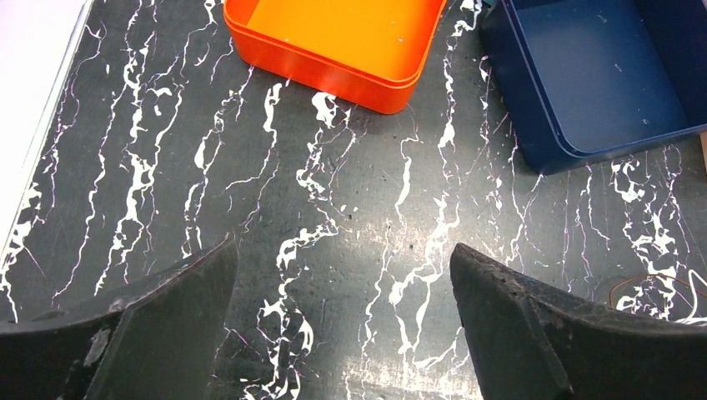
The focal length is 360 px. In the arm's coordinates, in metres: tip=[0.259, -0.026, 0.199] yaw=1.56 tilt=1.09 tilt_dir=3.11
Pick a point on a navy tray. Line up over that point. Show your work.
Navy tray: pixel (599, 60)
Where the gripper would land: (333, 264)
Gap right in the image ≈ 0.281 m
Gap up in the image ≈ 0.216 m
Image right, in the arm's axes = (cos(yaw), sin(yaw)) = (cos(1.56), sin(1.56)) = (0.011, 1.000)
Image up, in the arm's axes = (-sin(yaw), cos(yaw)) = (-1.000, 0.011)
Move = gap right * image right + gap up * image up = 0.281 * (0.011, 1.000) + 0.216 * (-1.000, 0.011) = (-0.213, 0.283) m
Target = tip + move = (0.259, -0.026) + (-0.213, 0.283) = (0.046, 0.257) m
Length of the move = sqrt((-0.213)^2 + 0.283^2) = 0.354 m
Lined up already (within 0.02 m)? 0.354 >= 0.02, so no
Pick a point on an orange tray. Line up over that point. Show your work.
Orange tray: pixel (347, 46)
Where the gripper would land: (333, 264)
Gap right in the image ≈ 0.011 m
Gap up in the image ≈ 0.221 m
Image right, in the arm's axes = (cos(yaw), sin(yaw)) = (cos(1.56), sin(1.56)) = (0.011, 1.000)
Image up, in the arm's axes = (-sin(yaw), cos(yaw)) = (-1.000, 0.011)
Move = gap right * image right + gap up * image up = 0.011 * (0.011, 1.000) + 0.221 * (-1.000, 0.011) = (-0.221, 0.013) m
Target = tip + move = (0.259, -0.026) + (-0.221, 0.013) = (0.038, -0.013) m
Length of the move = sqrt((-0.221)^2 + 0.013^2) = 0.221 m
Lined up already (within 0.02 m)? 0.221 >= 0.02, so no
